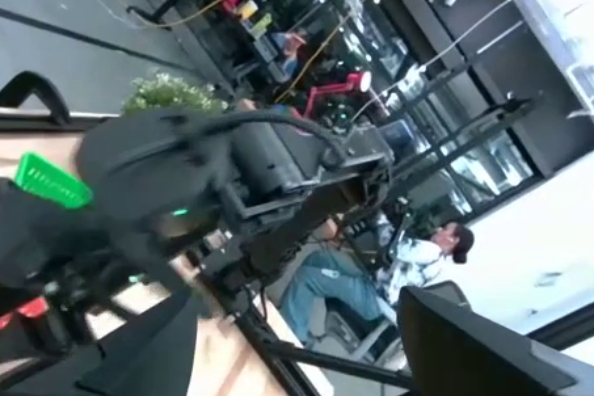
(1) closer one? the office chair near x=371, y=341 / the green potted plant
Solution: I'd say the green potted plant.
